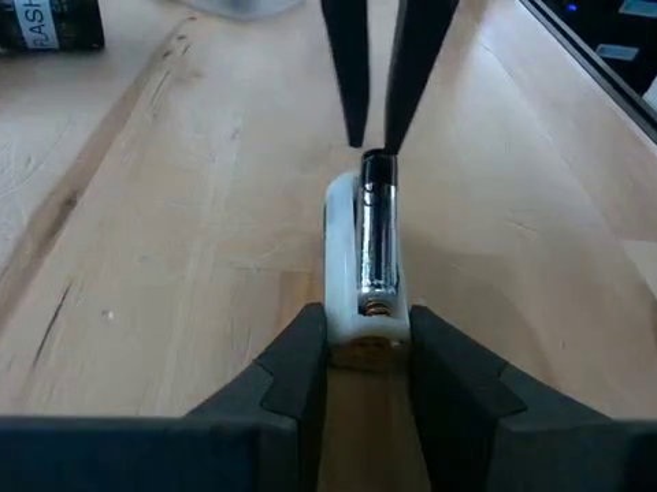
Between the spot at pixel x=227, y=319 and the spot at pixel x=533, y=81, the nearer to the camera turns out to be the spot at pixel x=227, y=319.
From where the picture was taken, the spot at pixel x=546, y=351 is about 118 mm away.
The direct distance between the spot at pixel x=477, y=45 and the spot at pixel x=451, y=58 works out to 29 mm.
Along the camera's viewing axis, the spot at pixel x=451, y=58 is 240 mm out.
